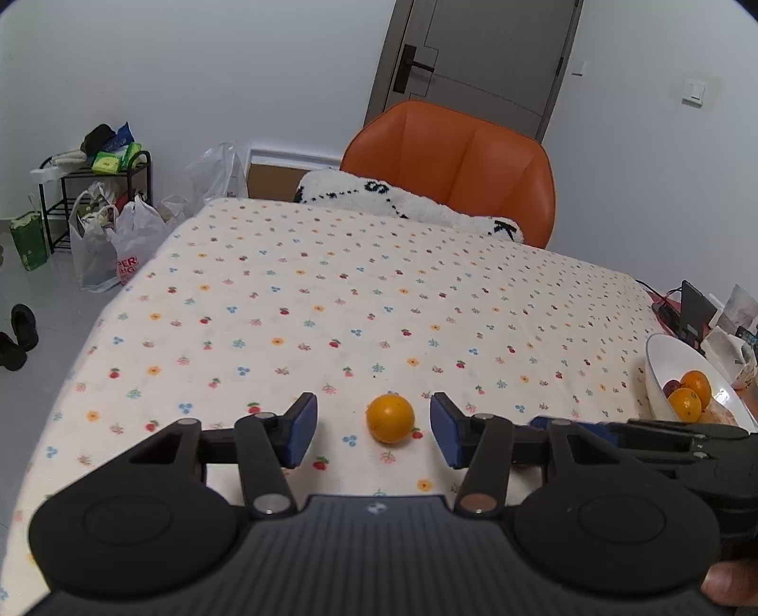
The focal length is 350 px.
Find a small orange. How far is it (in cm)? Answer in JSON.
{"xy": [391, 418], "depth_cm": 17.0}
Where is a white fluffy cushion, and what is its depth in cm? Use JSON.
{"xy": [403, 198], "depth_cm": 68.7}
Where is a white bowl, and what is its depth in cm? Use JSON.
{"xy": [663, 352], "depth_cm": 28.0}
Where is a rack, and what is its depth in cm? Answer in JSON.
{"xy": [130, 173], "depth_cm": 115.9}
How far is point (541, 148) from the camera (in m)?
0.669
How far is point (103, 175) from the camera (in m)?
1.119
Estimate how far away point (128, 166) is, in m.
1.137
